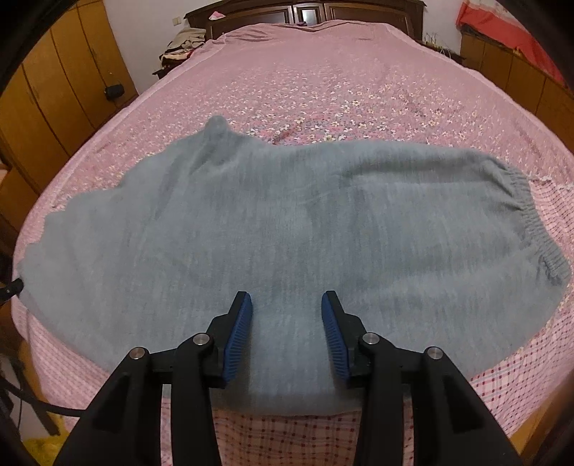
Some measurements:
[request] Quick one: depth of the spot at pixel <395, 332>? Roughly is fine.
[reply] 0.09 m from the camera.
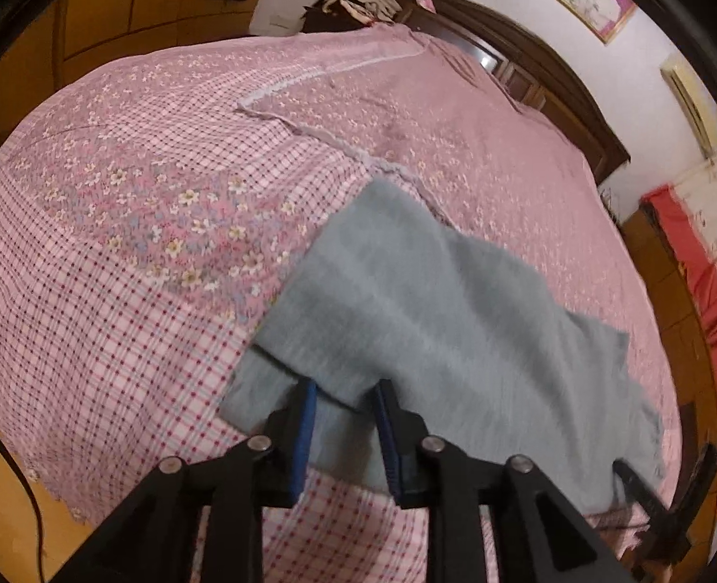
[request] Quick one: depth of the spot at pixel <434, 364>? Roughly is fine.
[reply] 0.14 m from the camera.
